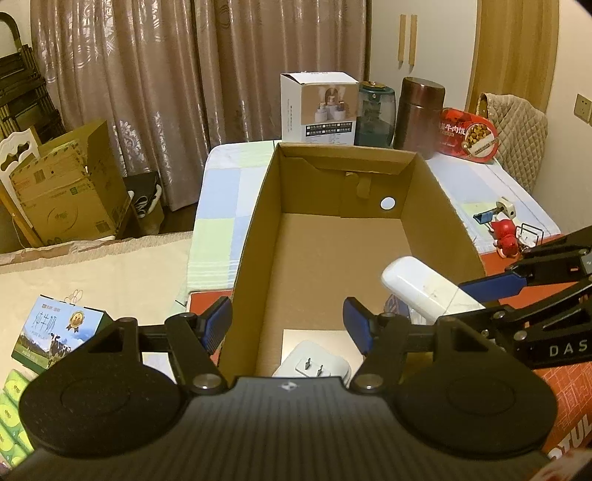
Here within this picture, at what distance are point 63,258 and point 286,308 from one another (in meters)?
0.921

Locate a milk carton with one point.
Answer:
(52,329)

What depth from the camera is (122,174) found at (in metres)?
1.481

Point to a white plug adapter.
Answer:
(315, 365)

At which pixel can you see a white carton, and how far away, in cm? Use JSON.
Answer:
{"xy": [318, 107], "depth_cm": 50.9}

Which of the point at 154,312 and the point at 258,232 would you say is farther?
the point at 154,312

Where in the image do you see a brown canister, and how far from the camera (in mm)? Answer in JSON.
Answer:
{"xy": [418, 111], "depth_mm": 545}

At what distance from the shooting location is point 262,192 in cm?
29.2

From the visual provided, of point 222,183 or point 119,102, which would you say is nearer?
point 222,183

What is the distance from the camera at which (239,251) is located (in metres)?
0.408

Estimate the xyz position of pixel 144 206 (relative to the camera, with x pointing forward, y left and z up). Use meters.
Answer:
(1.285, 0.743, 0.145)

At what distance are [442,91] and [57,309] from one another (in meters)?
1.050

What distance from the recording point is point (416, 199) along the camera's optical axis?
1.221ft

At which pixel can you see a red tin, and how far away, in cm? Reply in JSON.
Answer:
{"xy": [466, 135], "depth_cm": 59.6}

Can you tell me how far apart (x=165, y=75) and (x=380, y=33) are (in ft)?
3.611

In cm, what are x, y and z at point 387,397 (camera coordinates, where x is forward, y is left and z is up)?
(5.3, -2.3, -3.8)

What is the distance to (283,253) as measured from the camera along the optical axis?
15.58 inches

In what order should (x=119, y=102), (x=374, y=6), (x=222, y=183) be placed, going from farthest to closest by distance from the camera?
(x=119, y=102) → (x=374, y=6) → (x=222, y=183)

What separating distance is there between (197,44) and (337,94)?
1.021 meters

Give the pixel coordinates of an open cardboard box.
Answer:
(259, 218)

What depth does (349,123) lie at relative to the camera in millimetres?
554

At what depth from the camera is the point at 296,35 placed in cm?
113.2

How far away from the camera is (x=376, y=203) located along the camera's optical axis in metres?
0.430
